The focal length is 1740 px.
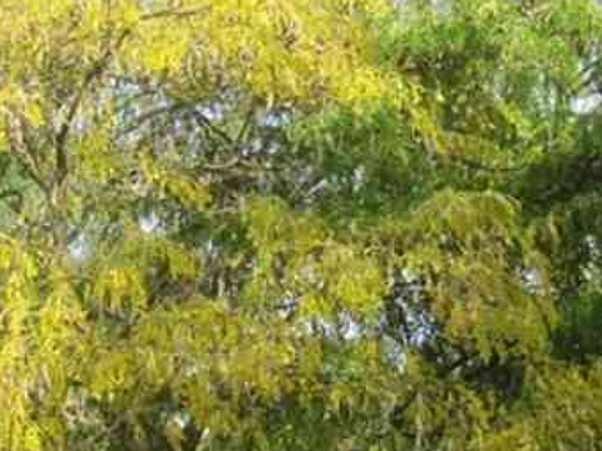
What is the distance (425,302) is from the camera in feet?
33.6

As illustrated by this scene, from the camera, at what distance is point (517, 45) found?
11092 mm

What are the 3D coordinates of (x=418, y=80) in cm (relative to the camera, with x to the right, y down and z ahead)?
(75, -93, 1134)

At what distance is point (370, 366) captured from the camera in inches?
382

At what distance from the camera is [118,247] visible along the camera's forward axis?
1001 cm

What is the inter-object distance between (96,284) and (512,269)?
256cm

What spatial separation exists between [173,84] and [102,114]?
477 mm

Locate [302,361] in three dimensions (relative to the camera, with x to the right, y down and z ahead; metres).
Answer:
(0.01, 0.72, 9.27)

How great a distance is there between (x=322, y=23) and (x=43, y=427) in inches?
119

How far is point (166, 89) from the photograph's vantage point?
10778 mm

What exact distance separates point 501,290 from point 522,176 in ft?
6.28

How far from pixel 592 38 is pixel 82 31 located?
3.43m

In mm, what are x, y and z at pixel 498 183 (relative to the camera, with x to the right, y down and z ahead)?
(1276, -267, 11413)

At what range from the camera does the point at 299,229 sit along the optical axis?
988 centimetres

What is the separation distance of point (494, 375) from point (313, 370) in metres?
1.50

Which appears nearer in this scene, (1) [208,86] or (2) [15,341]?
(2) [15,341]

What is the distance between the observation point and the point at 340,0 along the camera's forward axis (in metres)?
10.9

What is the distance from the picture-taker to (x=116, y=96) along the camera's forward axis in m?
10.8

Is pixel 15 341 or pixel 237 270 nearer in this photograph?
pixel 15 341

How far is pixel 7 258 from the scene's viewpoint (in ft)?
31.0
